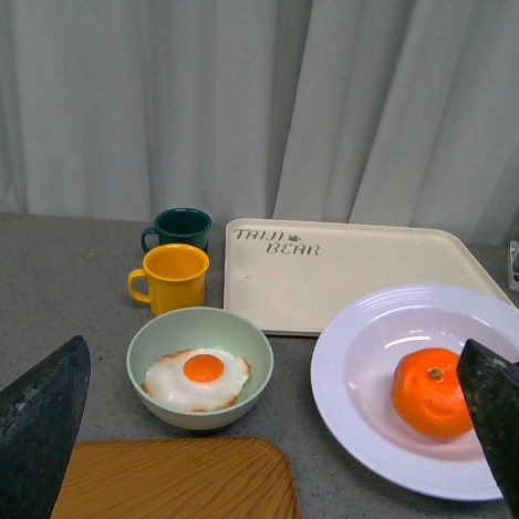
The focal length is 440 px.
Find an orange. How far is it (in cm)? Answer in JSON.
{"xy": [427, 397], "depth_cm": 36.9}
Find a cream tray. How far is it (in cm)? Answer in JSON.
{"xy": [292, 271], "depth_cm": 62.9}
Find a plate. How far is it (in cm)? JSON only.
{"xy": [396, 321], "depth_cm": 48.3}
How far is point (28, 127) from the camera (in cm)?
65.7
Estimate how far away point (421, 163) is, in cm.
65.2
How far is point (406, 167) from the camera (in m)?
0.657
